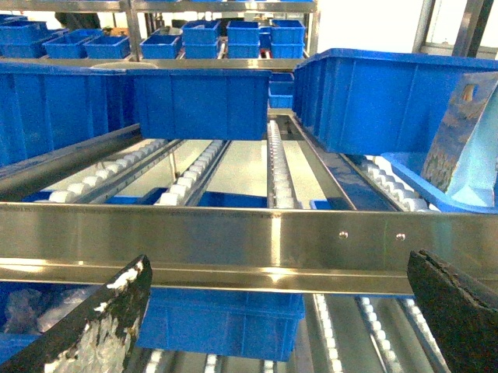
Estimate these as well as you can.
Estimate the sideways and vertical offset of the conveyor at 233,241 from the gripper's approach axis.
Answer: 3.3 centimetres left, then 13.7 centimetres down
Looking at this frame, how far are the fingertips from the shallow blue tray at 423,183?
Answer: 34.7 centimetres
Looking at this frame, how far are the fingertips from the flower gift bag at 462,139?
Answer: 35.9 centimetres
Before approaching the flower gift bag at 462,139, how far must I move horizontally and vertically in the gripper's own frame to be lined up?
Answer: 23.1 centimetres right, then 6.0 centimetres down
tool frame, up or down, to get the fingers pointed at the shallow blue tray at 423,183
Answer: down
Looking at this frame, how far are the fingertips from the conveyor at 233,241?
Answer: 22.8 centimetres
